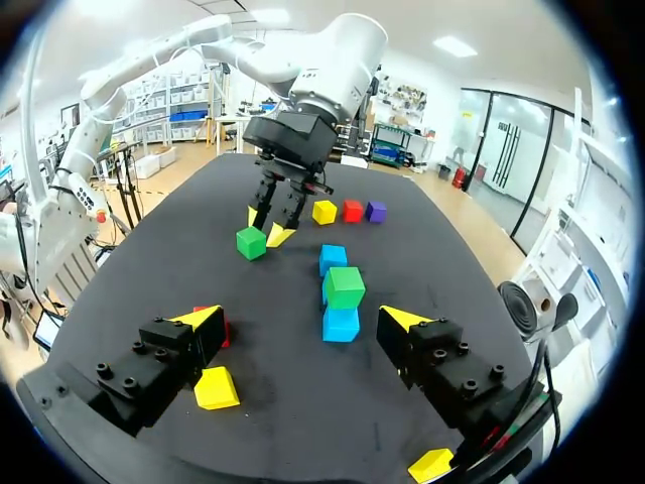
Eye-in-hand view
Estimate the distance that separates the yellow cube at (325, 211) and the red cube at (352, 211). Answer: 5.4 centimeters
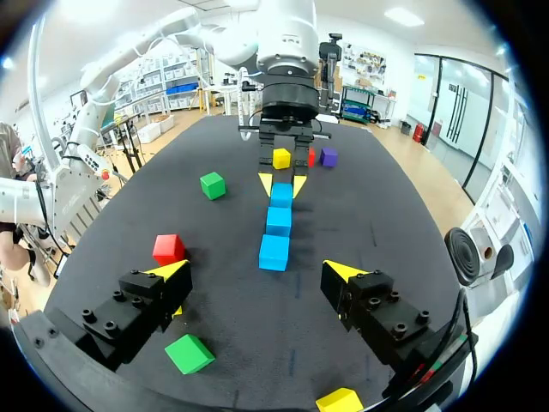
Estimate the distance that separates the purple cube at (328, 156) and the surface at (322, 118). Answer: 221.6 centimeters
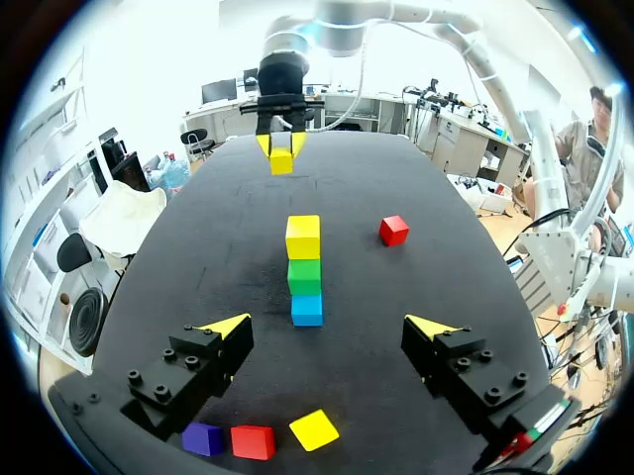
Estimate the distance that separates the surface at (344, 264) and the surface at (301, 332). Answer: 10.8 centimeters
